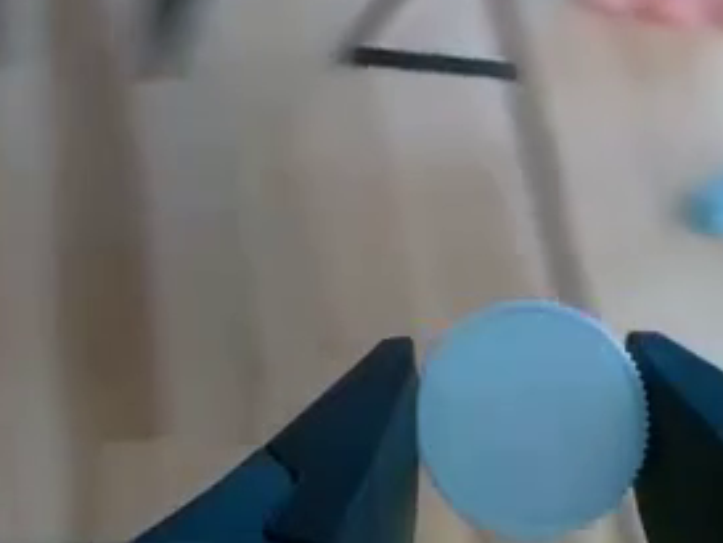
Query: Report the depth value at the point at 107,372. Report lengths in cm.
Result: That's 37.7 cm.
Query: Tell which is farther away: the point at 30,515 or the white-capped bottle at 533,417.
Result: The point at 30,515 is deeper.
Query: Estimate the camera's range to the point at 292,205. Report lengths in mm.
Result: Roughly 438 mm from the viewpoint.
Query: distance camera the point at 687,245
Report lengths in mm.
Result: It's about 337 mm away.
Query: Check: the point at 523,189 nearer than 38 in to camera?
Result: yes
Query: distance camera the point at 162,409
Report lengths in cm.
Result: I'd estimate 38.1 cm.
